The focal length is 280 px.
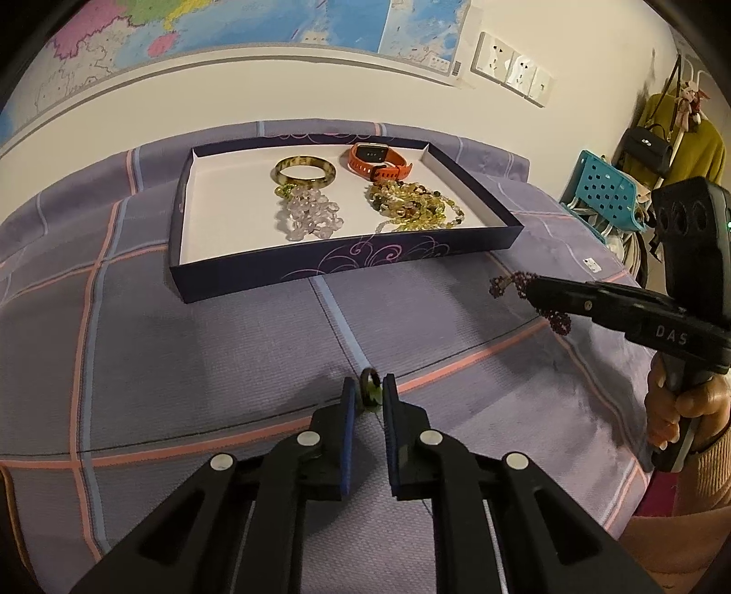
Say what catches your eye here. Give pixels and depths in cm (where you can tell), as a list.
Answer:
- dark purple bead bracelet (524,283)
- orange watch (378,161)
- shallow dark purple box (320,270): 17.9 cm
- green stone (369,389): 13.0 cm
- turquoise basket (603,192)
- amber bangle (305,172)

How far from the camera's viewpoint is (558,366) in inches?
6.77

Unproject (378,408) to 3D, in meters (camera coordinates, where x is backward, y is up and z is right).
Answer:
(-0.133, -0.046, 0.006)

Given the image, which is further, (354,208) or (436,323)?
(354,208)

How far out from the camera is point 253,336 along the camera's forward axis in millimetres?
144

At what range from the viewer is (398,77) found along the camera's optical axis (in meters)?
0.298

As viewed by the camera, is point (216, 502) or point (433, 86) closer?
point (216, 502)

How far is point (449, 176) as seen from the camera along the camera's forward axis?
30.9cm

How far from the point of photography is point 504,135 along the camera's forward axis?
44.9cm

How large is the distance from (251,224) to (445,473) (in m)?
0.207

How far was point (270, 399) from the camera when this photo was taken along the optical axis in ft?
0.408

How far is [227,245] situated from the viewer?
17.9 cm

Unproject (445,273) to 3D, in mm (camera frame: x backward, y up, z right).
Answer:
(-210, 33, 62)

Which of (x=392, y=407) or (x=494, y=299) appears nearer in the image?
(x=392, y=407)

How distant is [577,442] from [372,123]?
438mm

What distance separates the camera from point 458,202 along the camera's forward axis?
292 millimetres

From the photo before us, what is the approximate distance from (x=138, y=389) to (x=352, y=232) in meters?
0.185

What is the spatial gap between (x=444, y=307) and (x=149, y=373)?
0.615ft
